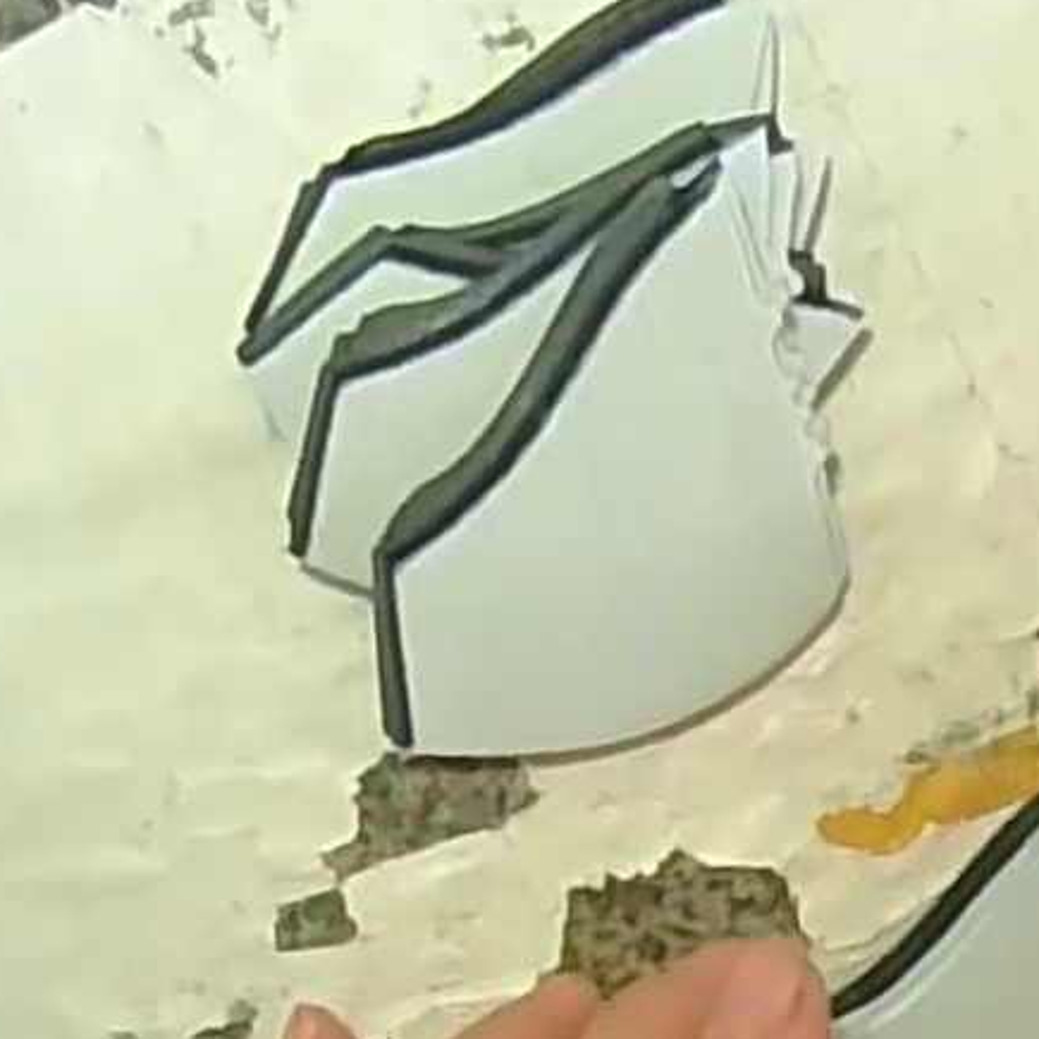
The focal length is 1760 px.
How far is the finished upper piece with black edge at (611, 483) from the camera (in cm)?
28.1
